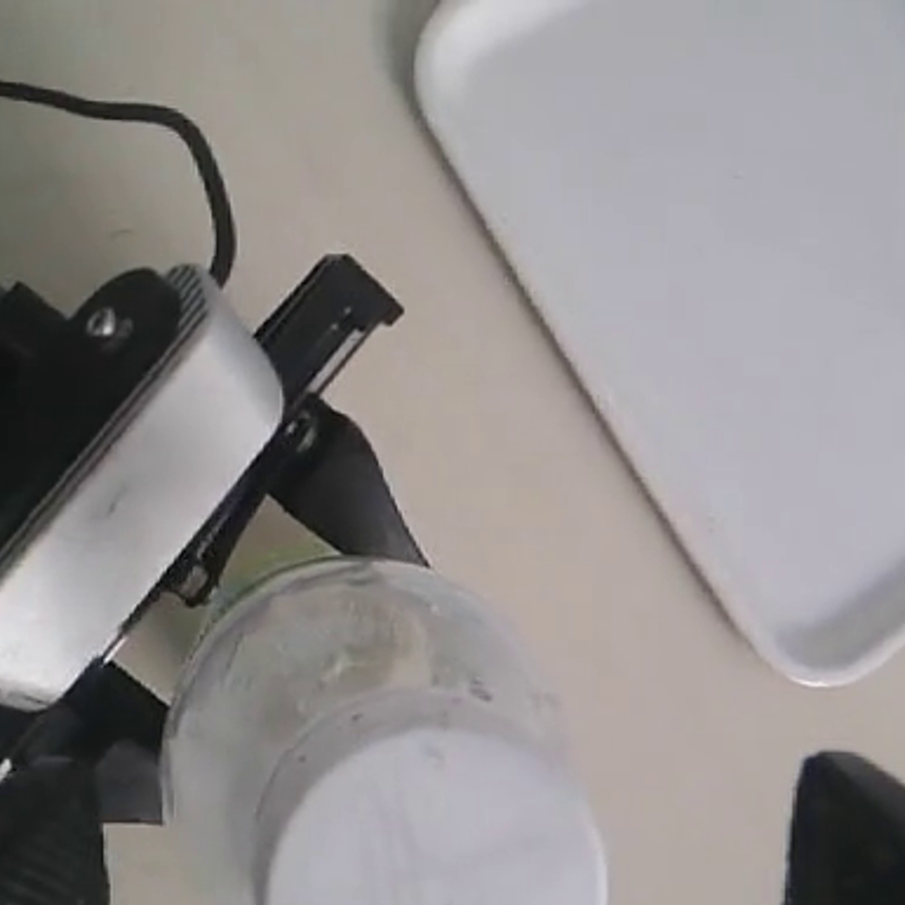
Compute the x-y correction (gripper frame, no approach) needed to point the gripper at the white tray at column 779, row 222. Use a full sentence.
In the gripper frame, pointing the fingers straight at the white tray at column 779, row 222 calls for a shift of 4.8 in right and 1.1 in up.

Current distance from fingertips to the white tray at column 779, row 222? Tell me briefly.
Distance from the fingertips to the white tray: 13.5 in.

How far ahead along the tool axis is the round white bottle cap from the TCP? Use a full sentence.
The forward offset of the round white bottle cap from the gripper's fingertips along the approach axis is 0.5 in.

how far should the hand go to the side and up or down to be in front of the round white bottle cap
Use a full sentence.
The in-plane displacement between the gripper axis and the round white bottle cap amounts to 0.1 in left and 0.6 in down.

